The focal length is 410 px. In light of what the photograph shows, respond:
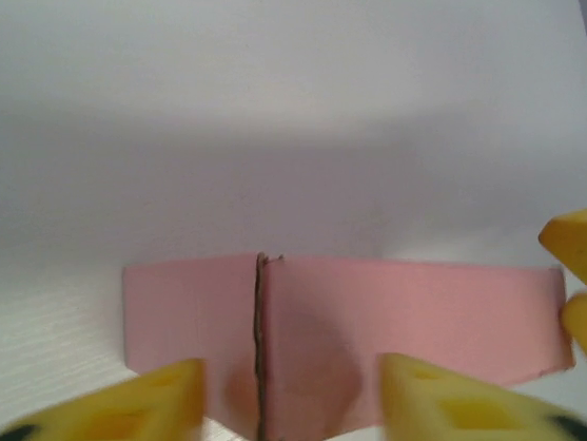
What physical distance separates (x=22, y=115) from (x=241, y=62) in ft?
0.354

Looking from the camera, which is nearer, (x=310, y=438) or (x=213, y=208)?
(x=310, y=438)

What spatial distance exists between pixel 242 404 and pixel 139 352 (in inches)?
2.72

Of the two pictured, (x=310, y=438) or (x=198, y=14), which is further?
(x=198, y=14)

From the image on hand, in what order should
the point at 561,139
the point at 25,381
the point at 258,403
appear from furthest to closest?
the point at 561,139
the point at 25,381
the point at 258,403

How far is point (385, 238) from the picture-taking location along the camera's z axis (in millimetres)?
268

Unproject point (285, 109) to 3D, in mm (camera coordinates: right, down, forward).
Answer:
(-5, -61, 229)

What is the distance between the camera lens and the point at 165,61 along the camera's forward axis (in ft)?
0.616

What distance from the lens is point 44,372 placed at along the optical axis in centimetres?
14.2

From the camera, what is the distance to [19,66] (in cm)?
15.0

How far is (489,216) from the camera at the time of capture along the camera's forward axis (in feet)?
1.170

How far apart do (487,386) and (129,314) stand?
0.128 meters

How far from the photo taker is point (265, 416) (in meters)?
0.087

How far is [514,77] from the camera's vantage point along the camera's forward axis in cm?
42.5

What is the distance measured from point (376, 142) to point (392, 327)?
0.182 metres

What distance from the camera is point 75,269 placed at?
0.153m

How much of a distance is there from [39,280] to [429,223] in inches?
9.68

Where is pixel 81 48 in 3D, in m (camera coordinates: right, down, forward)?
(-0.086, -0.070, 0.165)

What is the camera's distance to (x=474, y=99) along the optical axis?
368 mm

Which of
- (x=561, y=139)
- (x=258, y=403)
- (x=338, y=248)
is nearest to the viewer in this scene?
(x=258, y=403)

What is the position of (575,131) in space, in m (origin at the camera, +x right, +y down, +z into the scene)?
(0.347, -0.109, 0.518)
